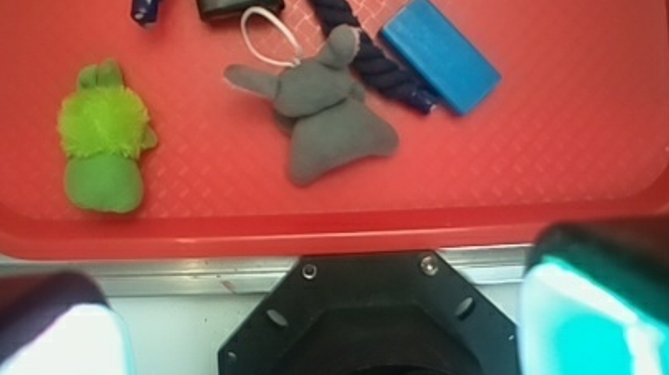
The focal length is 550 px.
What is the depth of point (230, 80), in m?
0.237
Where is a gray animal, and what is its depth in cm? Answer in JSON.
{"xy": [319, 111], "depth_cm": 25.1}
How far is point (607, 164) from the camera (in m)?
0.287
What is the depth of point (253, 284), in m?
0.279
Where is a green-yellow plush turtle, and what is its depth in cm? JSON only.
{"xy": [103, 137], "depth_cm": 24.8}
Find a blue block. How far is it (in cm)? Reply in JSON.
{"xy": [441, 53], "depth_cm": 27.2}
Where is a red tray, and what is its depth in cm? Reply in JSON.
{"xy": [555, 189], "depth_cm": 28.5}
